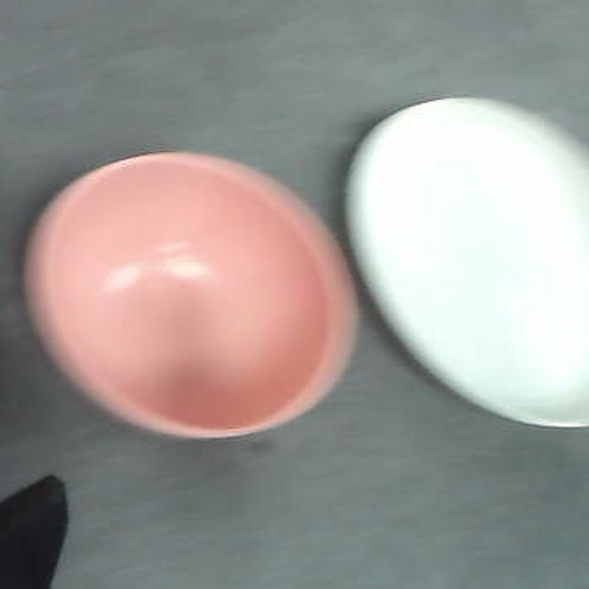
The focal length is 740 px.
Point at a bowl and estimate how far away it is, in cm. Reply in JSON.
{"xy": [188, 295], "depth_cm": 33.5}
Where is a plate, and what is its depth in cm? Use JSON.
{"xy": [512, 257], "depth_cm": 43.4}
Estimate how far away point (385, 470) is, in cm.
35.4
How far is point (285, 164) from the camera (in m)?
0.401
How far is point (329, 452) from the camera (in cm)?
34.6
